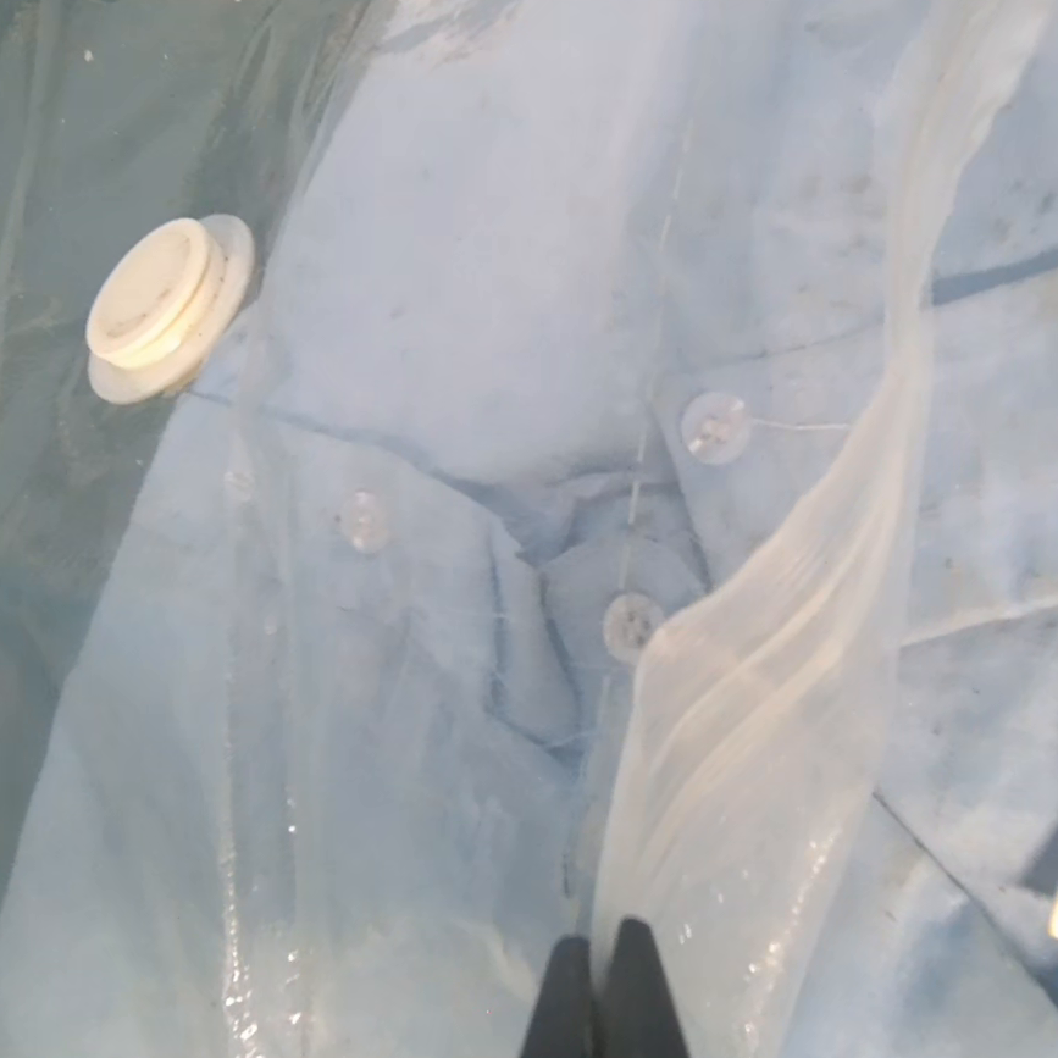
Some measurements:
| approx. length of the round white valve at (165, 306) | 60 mm |
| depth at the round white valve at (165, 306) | 223 mm |
